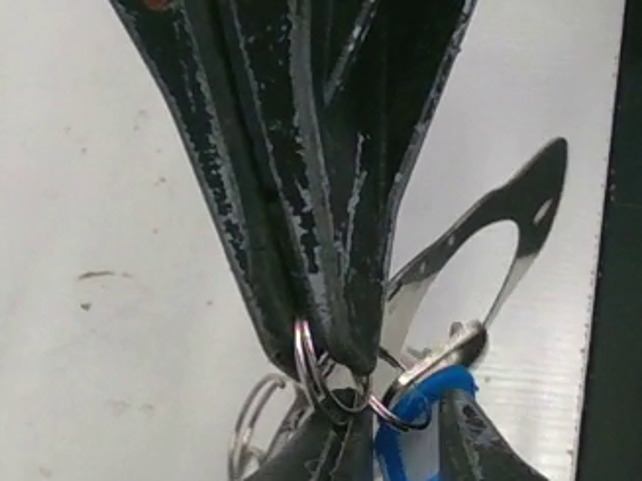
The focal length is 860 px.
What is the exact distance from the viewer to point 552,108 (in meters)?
0.415

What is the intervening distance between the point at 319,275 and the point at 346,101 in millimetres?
32

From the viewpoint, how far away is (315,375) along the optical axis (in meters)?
0.126

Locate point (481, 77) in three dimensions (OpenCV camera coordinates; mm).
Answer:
(82, -82, 430)

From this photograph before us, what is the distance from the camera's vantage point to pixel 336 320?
125 millimetres

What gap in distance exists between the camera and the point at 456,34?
153 millimetres

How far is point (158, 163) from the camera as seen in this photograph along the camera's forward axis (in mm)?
442

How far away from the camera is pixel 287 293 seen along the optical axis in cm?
12.3

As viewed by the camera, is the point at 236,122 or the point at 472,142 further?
the point at 472,142

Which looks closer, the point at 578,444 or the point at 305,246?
the point at 305,246

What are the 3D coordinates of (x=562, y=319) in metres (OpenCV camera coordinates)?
(0.108, 0.035, 0.369)

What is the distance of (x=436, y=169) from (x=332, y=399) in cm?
29.6

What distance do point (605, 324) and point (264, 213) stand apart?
281mm

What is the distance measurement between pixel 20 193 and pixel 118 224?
5.7 centimetres

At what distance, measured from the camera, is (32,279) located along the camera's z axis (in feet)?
1.403

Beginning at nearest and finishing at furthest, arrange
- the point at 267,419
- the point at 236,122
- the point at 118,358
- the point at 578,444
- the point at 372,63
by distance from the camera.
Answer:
the point at 236,122
the point at 372,63
the point at 578,444
the point at 267,419
the point at 118,358

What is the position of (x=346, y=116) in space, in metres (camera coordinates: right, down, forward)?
(0.004, -0.019, 0.137)

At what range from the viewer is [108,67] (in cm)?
47.1

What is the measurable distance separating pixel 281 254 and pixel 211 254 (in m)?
0.297

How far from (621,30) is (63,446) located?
33.5cm

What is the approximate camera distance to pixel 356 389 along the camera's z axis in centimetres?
13.6

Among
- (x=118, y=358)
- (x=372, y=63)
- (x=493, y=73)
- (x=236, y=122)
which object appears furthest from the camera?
(x=493, y=73)

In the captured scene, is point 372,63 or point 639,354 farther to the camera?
point 639,354
